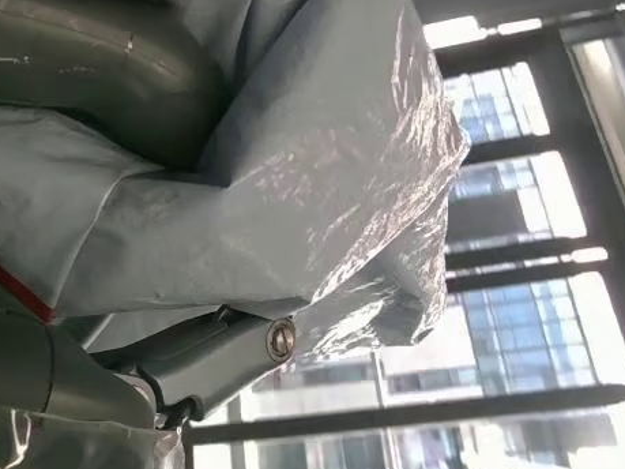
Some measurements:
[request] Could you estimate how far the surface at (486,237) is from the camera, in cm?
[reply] 307.1 cm
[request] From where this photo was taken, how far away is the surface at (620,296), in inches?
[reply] 106.7 in
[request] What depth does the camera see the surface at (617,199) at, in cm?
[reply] 281.4 cm
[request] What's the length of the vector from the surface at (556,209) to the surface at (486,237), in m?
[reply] 0.342 m
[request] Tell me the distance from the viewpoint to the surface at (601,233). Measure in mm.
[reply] 2811 mm
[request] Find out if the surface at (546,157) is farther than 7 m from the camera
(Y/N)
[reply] N
